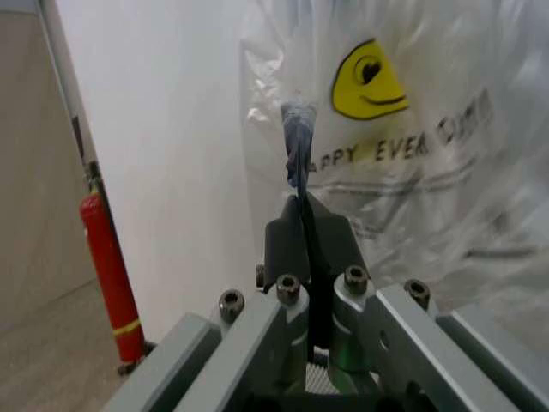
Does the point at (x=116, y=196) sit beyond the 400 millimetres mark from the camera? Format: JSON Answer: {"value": true}
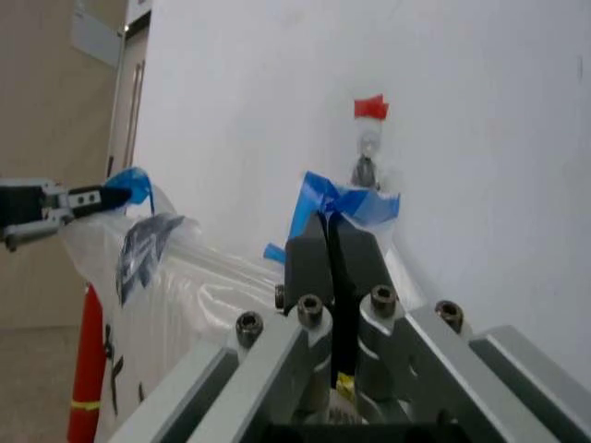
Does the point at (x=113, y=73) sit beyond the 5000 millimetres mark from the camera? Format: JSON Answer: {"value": false}
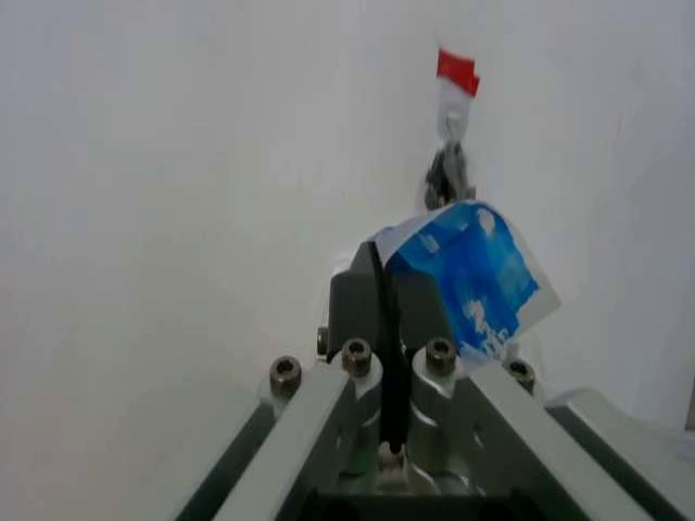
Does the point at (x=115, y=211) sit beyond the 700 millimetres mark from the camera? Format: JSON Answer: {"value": false}
